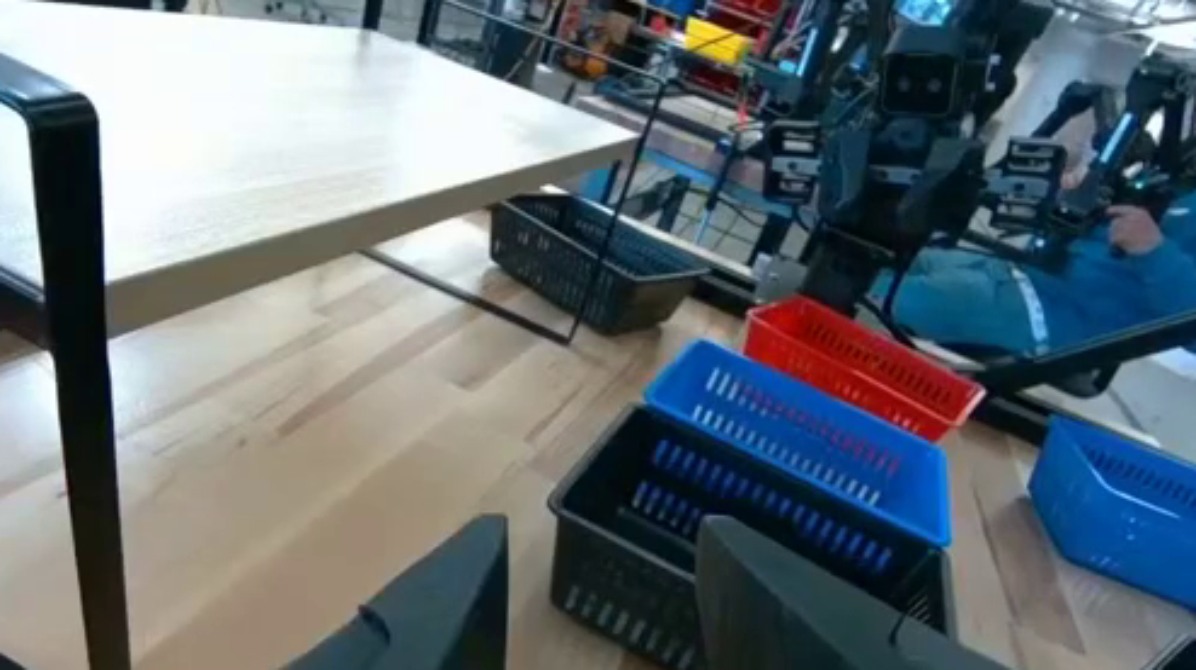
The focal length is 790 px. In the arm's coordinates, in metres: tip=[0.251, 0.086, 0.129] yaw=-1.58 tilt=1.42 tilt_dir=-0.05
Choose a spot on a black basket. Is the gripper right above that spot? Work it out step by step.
Black basket: pixel (662, 475)
Where the gripper would land: below the picture
Error right in the picture: about 0.083 m
Error up in the picture: about 0.233 m
Picture right, in the arm's axes = (cos(yaw), sin(yaw)) = (cos(-1.58), sin(-1.58)) = (-0.009, -1.000)
Picture up, in the arm's axes = (-sin(yaw), cos(yaw)) = (1.000, -0.009)
Move = error right * picture right + error up * picture up = 0.083 * (-0.009, -1.000) + 0.233 * (1.000, -0.009) = (0.232, -0.085) m
Goal = tip + move = (0.251, 0.086) + (0.232, -0.085) = (0.483, 0.001) m
Length of the move = sqrt(0.232^2 + (-0.085)^2) = 0.247 m
Lined up (within 0.02 m)? 0.247 >= 0.02, so no
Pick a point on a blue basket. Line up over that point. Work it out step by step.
Blue basket: pixel (821, 439)
Where the gripper would land: below the picture
Error right in the picture: about 0.190 m
Error up in the picture: about 0.311 m
Picture right, in the arm's axes = (cos(yaw), sin(yaw)) = (cos(-1.58), sin(-1.58)) = (-0.009, -1.000)
Picture up, in the arm's axes = (-sin(yaw), cos(yaw)) = (1.000, -0.009)
Move = error right * picture right + error up * picture up = 0.190 * (-0.009, -1.000) + 0.311 * (1.000, -0.009) = (0.309, -0.193) m
Goal = tip + move = (0.251, 0.086) + (0.309, -0.193) = (0.560, -0.107) m
Length of the move = sqrt(0.309^2 + (-0.193)^2) = 0.364 m
Lined up before moving (within 0.02 m)? 0.364 >= 0.02, so no
